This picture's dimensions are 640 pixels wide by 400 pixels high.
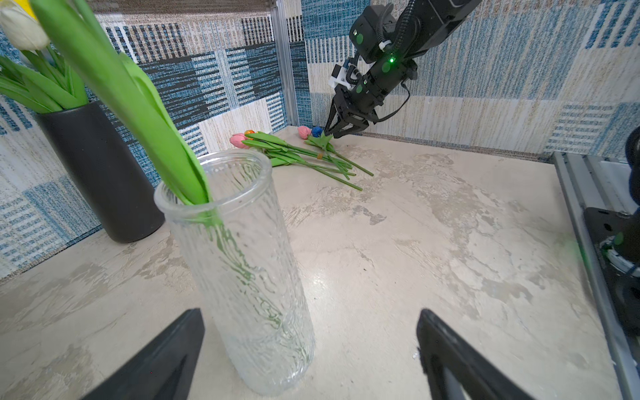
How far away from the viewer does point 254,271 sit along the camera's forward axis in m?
0.139

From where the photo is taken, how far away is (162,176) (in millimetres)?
112

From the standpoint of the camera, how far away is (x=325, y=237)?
1.193 ft

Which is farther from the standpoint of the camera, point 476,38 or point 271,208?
point 476,38

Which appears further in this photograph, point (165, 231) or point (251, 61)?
point (251, 61)

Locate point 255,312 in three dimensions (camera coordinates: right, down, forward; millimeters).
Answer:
(-35, 76, 153)

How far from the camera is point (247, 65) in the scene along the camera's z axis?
679 millimetres

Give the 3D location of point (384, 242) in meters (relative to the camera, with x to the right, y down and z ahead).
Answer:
(0.117, 0.070, 0.341)

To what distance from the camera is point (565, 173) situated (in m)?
0.422

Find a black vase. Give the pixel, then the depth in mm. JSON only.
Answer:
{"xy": [100, 172], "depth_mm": 340}

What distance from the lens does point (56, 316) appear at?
11.89 inches

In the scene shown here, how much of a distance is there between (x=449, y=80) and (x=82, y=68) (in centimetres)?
65.4

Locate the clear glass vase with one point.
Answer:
(242,276)

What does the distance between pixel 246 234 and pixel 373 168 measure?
440 millimetres

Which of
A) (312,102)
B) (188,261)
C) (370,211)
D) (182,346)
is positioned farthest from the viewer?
(312,102)

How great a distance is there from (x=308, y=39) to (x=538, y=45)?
21.39 inches

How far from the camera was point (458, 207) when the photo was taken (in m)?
0.383

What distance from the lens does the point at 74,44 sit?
3.11 inches

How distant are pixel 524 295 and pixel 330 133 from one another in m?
0.401
